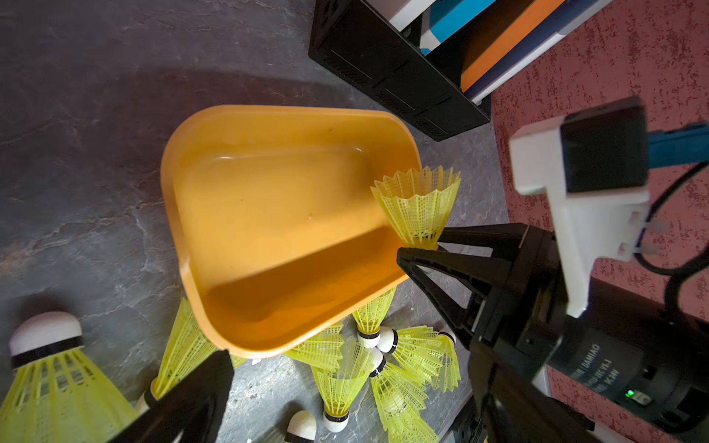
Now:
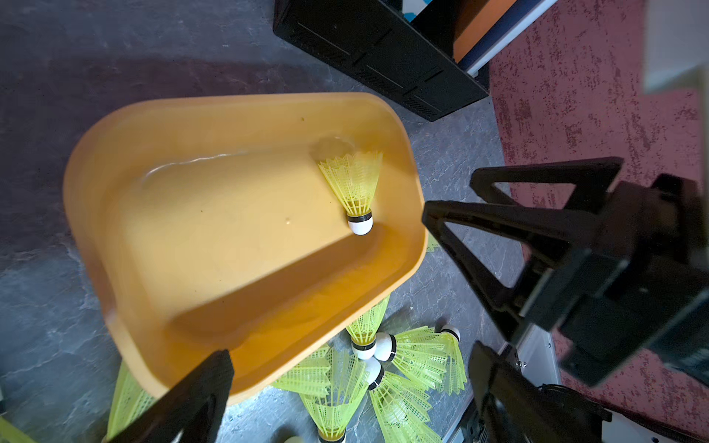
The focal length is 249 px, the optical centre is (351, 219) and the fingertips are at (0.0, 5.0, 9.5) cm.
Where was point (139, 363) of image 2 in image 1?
[201, 311]
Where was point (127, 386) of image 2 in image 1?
[182, 336]
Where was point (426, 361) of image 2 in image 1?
[425, 355]
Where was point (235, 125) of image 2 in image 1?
[278, 130]
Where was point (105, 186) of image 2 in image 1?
[182, 168]
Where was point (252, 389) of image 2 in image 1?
[276, 351]
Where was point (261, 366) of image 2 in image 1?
[283, 335]
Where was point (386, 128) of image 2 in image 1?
[398, 143]
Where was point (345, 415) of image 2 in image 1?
[351, 390]
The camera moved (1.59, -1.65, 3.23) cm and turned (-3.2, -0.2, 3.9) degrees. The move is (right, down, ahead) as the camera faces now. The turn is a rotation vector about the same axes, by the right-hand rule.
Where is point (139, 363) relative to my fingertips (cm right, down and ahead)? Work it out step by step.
Same point in image 1: (201, 311)
Lens distortion: small
Without the rotation = (201, 311) rotated by (3.2, 0.2, -3.9) degrees = (211, 305)
Shift in x = 211 - 139 = 72 px
Pixels from centre = 211 - 351 = -140 px
Depth = (focal length × move right - pixels from centre × move ahead) / shift = (249 × 1.59 - (-140) × 3.23) / 72 = (395.91 - (-452.2)) / 72 = 848.11 / 72 = 11.8 cm
Right of the camera ≈ -10.1 cm
Down from the camera ≈ 6.4 cm
Offset = (right, down, depth) - fingertips = (-10.1, 6.4, 11.8) - (0.0, 5.0, 9.5) = (-10.1, 1.4, 2.3) cm
Would the fingertips close on that exact spot? no
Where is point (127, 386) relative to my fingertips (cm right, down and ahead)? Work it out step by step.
Same point in image 1: (182, 336)
Lens distortion: small
Without the rotation = (182, 336) rotated by (3.2, 0.2, -3.9) degrees = (195, 330)
Shift in x = 195 - 127 = 68 px
Pixels from centre = 195 - 351 = -156 px
Depth = (focal length × move right - pixels from centre × move ahead) / shift = (249 × 1.59 - (-156) × 3.23) / 68 = (395.91 - (-503.88)) / 68 = 899.79 / 68 = 13.2 cm
Right of the camera ≈ -11.9 cm
Down from the camera ≈ 8.3 cm
Offset = (right, down, depth) - fingertips = (-11.9, 8.3, 13.2) - (0.0, 5.0, 9.5) = (-11.9, 3.3, 3.7) cm
Would the fingertips close on that exact spot? no
